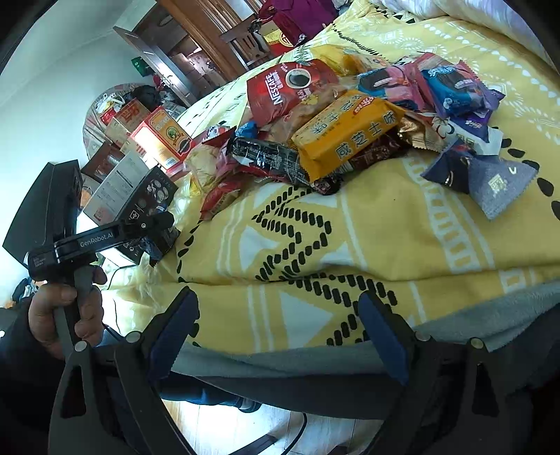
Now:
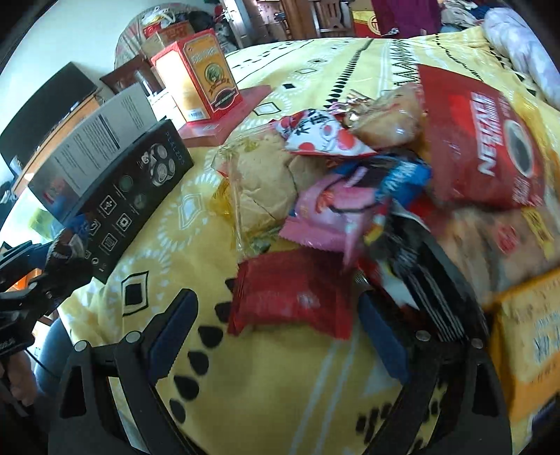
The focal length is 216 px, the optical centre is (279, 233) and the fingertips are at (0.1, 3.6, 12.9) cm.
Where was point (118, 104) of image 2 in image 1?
[125, 163]
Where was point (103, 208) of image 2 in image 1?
[132, 217]
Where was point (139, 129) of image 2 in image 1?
[140, 175]
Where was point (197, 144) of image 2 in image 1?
[177, 177]
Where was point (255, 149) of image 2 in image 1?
[197, 154]
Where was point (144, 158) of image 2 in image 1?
[148, 188]
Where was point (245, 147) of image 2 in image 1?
[193, 155]
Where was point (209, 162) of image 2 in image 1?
[186, 180]
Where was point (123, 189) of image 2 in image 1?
[141, 206]
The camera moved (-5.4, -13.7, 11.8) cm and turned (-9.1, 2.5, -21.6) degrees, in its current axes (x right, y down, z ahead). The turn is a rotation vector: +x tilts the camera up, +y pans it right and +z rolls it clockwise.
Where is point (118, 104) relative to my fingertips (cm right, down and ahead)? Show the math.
Match in image 1: (125, 163)
Lens distortion: too large to triangulate
Depth by eye ≈ 14.2 cm
Right of the camera ≈ -16.2 cm
Down from the camera ≈ -13.0 cm
Offset = (right, down, depth) - fingertips = (-16.2, -13.0, 14.2) - (0.1, 3.6, 12.9) = (-16.3, -16.6, 1.3) cm
Between the fingers? no
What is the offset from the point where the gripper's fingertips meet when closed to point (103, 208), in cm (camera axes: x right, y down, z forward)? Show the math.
Match in image 1: (132, 217)
Lens distortion: too large to triangulate
Depth by eye ≈ 15.3 cm
Right of the camera ≈ -16.7 cm
Down from the camera ≈ -2.4 cm
Offset = (right, down, depth) - fingertips = (-16.7, -2.4, 15.3) - (0.1, 3.6, 12.9) = (-16.8, -6.0, 2.4) cm
Between the fingers? no
